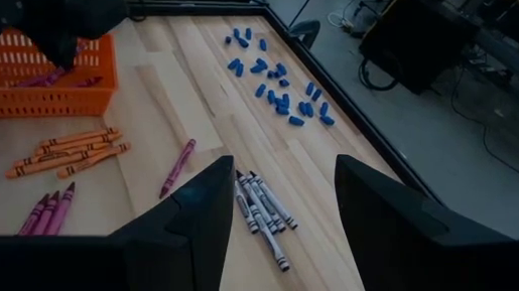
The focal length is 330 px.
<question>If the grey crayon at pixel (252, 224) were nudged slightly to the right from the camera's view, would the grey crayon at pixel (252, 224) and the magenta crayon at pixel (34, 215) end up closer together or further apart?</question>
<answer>Further apart</answer>
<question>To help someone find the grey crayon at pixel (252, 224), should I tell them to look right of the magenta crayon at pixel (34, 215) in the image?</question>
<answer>Yes</answer>
